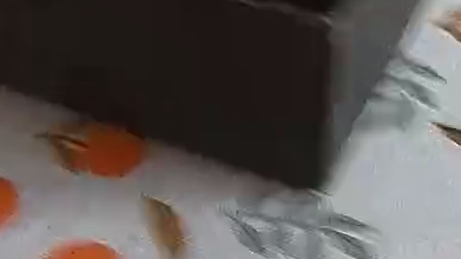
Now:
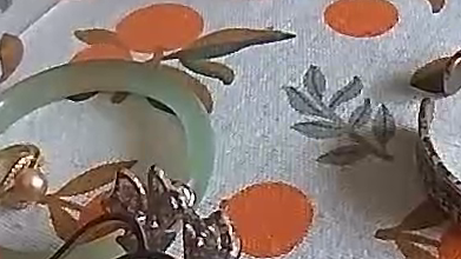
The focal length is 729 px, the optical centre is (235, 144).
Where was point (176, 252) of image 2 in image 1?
out of view
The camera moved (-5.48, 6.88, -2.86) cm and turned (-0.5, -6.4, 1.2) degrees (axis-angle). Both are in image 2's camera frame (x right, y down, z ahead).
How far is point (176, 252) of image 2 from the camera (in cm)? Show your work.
Same point in image 1: out of view, so can't triangulate
Estimated depth ≈ 13.4 cm
